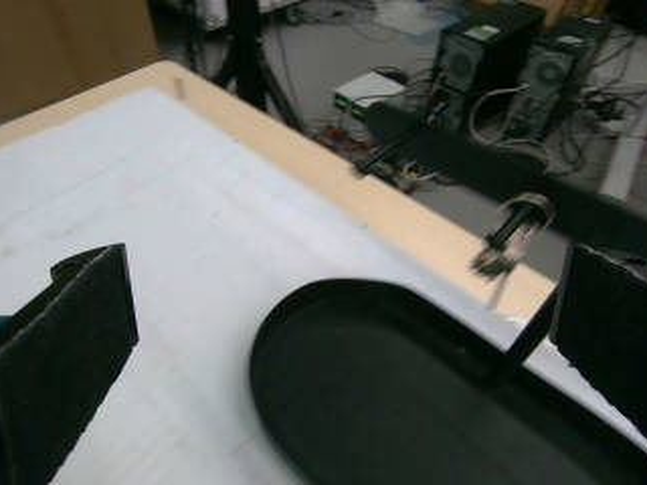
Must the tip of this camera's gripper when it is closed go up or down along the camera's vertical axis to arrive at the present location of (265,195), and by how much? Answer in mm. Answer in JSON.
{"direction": "up", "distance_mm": 56}

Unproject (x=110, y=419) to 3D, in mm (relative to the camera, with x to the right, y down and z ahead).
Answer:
(-150, 125, 299)

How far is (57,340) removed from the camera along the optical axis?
65mm

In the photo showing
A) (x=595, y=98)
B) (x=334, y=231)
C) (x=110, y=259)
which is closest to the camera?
(x=110, y=259)

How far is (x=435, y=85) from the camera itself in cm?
157.8

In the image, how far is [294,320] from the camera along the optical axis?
1.164ft

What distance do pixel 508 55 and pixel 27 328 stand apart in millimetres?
1718

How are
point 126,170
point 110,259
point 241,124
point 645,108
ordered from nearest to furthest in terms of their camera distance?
point 110,259 < point 126,170 < point 241,124 < point 645,108

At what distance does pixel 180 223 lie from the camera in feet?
1.40

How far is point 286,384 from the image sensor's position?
322 mm

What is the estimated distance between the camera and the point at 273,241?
41.5 cm

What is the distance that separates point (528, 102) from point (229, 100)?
127.5 centimetres

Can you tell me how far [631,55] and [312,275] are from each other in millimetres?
2423

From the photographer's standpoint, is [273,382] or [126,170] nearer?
[273,382]

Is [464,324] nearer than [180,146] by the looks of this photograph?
Yes

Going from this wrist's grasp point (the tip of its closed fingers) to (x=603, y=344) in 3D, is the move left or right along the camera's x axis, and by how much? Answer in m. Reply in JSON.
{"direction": "right", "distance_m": 0.052}

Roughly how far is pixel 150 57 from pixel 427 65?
1.25 meters

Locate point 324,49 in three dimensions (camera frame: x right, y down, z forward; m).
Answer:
(0.002, -0.950, 2.158)

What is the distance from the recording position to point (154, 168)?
0.48m

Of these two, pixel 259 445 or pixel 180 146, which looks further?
pixel 180 146

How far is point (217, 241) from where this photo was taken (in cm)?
41.3

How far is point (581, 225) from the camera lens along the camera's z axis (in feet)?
0.61

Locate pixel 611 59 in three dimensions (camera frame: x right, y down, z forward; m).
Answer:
(1.301, -0.830, 2.064)

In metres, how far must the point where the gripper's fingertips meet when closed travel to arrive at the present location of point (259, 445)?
0.23

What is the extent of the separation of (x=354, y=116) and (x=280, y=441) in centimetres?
139.1

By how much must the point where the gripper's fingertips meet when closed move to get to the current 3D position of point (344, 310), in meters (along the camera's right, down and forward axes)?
(0.016, 0.049, 0.252)

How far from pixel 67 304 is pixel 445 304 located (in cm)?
34.2
